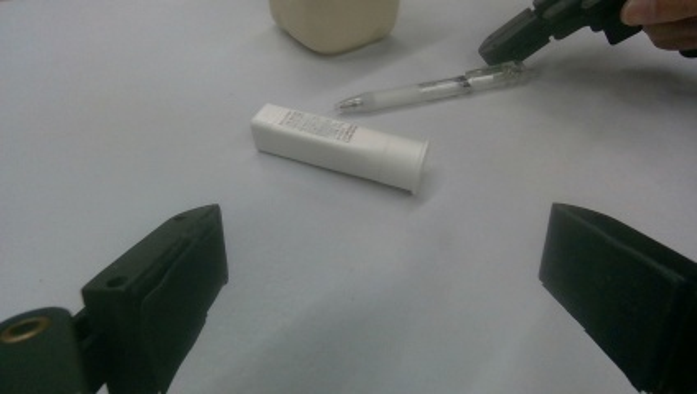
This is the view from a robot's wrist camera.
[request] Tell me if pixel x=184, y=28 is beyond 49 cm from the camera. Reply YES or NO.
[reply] NO
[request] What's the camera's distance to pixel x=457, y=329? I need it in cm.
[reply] Around 13.7 cm.
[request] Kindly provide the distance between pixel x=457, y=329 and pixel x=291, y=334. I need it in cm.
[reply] About 6.3 cm apart.
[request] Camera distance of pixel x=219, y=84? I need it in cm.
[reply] Close to 23.3 cm.
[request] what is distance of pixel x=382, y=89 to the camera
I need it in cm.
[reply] 23.8 cm from the camera.
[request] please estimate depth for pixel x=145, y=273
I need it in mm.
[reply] The camera is 64 mm from pixel x=145, y=273.
